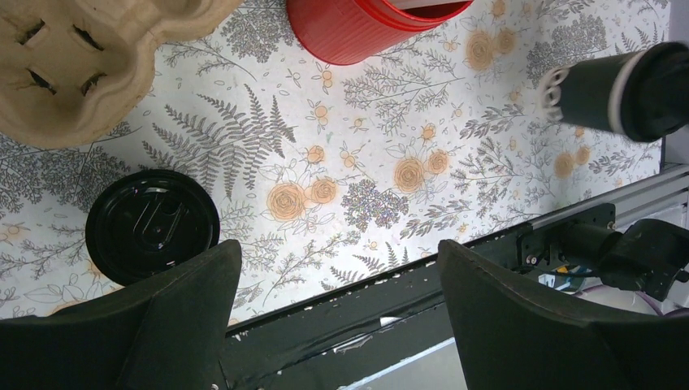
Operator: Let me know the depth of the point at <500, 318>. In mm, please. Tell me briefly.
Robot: The point at <500, 318> sits about 90 mm away.
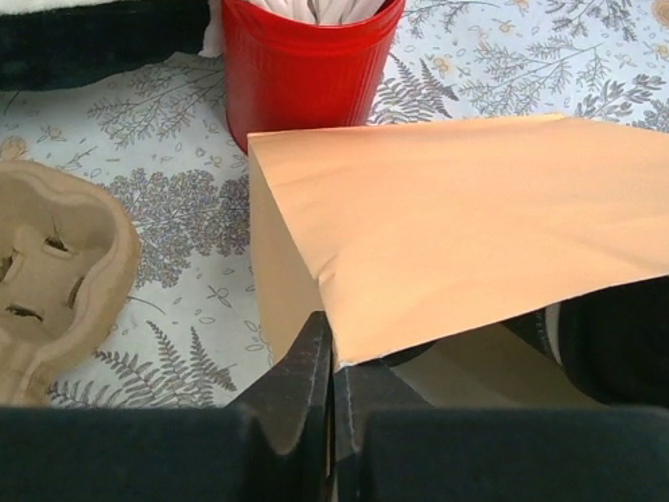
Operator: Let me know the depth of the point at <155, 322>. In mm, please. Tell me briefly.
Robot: The point at <155, 322> sits about 373 mm away.
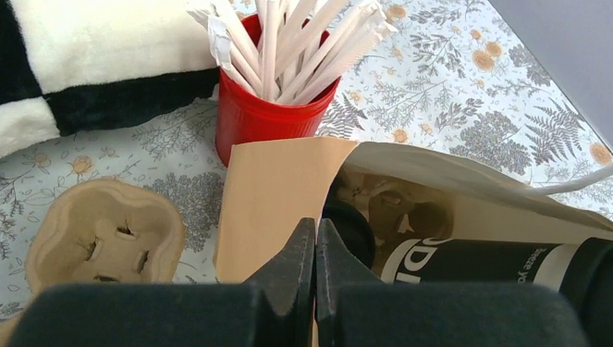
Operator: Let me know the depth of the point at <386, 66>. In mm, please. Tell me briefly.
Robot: The point at <386, 66> sits about 576 mm away.
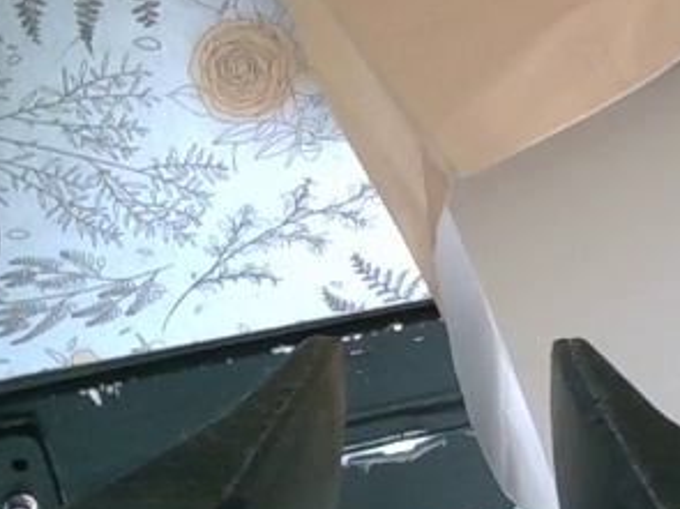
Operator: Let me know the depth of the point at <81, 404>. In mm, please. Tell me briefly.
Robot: The point at <81, 404> sits about 432 mm away.
